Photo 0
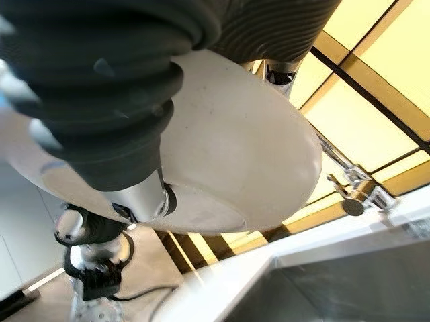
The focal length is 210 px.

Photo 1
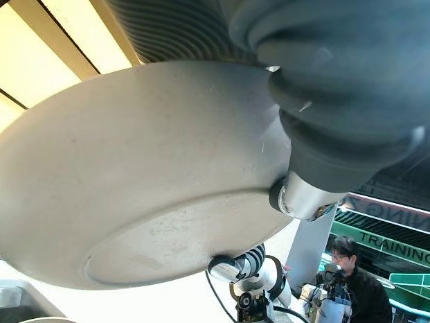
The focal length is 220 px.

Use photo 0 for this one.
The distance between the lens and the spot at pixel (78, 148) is 61 millimeters.
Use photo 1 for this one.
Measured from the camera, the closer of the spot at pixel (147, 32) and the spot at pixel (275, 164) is the spot at pixel (147, 32).
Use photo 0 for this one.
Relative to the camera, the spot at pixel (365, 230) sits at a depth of 405 millimeters.
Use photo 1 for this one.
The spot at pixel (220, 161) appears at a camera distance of 97 millimeters.
